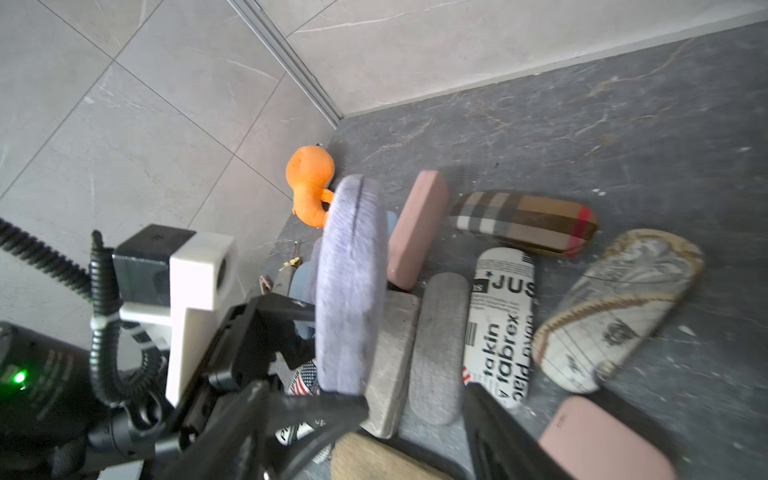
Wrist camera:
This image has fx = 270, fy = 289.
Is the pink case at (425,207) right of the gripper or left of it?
Right.

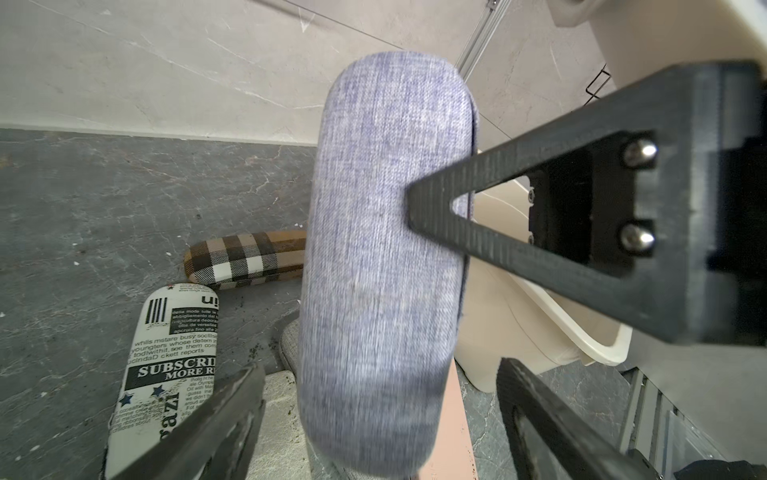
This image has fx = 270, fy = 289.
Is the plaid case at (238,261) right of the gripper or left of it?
Left.

